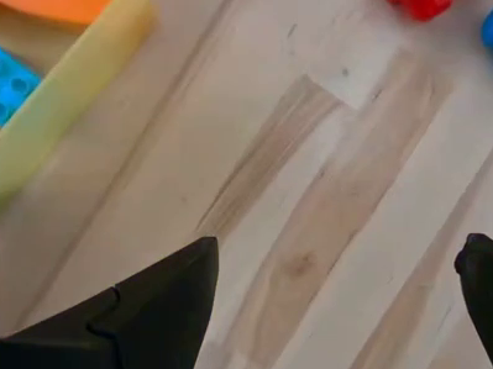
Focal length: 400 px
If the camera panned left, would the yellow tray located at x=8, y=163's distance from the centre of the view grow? no
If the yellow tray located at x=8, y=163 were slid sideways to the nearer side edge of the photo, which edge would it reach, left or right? left
